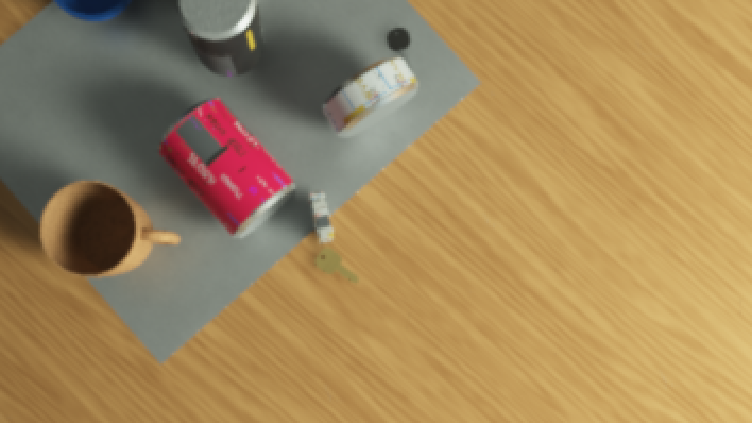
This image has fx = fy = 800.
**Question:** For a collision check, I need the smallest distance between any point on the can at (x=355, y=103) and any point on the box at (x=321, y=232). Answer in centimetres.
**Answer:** 6cm

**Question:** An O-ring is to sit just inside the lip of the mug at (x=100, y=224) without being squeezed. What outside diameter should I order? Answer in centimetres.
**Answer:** 8cm

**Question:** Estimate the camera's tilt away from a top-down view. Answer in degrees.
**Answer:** 7 deg

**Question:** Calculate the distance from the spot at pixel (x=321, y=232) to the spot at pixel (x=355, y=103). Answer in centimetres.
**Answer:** 11cm

